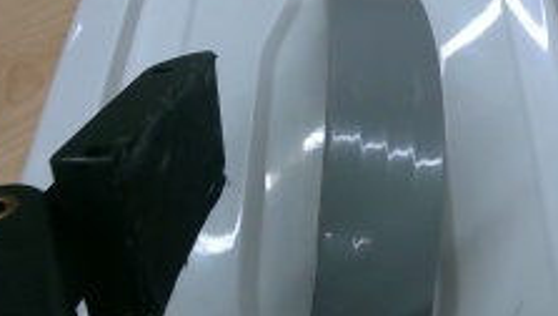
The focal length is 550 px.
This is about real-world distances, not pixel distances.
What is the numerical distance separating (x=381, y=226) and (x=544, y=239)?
57mm

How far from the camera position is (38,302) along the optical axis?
0.058 metres

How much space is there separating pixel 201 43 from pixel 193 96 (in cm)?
9.0

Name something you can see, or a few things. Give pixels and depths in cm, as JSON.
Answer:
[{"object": "curved grey handle", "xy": [381, 176], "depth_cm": 10.0}]

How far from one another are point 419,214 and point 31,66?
0.455 feet

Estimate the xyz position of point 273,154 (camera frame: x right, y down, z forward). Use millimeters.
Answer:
(-1, -1, 160)

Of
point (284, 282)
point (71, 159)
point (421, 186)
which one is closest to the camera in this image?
point (71, 159)

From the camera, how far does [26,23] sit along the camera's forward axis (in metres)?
0.191

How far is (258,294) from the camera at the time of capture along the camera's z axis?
14.4 centimetres

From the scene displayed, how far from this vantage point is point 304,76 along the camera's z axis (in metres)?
0.168

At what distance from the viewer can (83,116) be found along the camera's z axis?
16.0 centimetres

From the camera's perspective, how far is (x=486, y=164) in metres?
0.141

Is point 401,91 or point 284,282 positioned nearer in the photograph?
point 401,91

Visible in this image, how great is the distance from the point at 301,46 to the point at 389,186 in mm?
84

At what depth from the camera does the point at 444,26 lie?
0.166 meters

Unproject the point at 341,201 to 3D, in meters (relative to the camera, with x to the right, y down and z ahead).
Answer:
(0.012, 0.008, 0.102)

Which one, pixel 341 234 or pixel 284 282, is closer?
pixel 341 234

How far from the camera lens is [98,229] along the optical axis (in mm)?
72
